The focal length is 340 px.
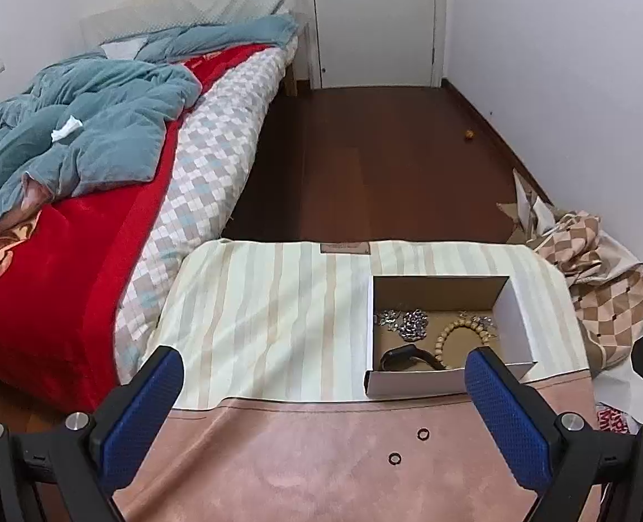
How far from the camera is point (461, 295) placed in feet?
1.322

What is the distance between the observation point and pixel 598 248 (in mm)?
672

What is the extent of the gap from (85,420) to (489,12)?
195.2 cm

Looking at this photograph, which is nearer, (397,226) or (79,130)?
(79,130)

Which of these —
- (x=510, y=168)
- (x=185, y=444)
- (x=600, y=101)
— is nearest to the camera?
(x=185, y=444)

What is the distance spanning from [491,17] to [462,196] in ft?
3.239

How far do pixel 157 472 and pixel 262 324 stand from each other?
0.753 feet

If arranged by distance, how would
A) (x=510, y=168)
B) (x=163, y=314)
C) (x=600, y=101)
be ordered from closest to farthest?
(x=163, y=314)
(x=600, y=101)
(x=510, y=168)

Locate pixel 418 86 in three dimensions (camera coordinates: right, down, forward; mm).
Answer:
(693, -1244, 2155)

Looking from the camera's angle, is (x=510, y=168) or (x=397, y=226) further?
(x=510, y=168)

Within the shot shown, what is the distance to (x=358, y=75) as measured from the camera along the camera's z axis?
83.07 inches

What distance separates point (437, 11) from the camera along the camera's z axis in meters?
1.708

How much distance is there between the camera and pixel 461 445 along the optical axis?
311 mm

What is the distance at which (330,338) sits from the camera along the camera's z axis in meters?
0.413

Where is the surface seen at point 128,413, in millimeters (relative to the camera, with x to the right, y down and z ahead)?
(-50, 40, 73)

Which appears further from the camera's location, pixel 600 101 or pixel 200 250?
pixel 600 101

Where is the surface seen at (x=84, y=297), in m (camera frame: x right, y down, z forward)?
(-0.339, 0.055, 0.404)

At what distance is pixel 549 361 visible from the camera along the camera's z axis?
0.359 m

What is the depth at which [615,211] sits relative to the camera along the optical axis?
742mm

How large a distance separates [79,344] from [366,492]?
40.9 cm

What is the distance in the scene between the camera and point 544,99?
1.026m

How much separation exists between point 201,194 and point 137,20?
198.8 centimetres

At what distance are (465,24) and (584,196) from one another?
133.7cm
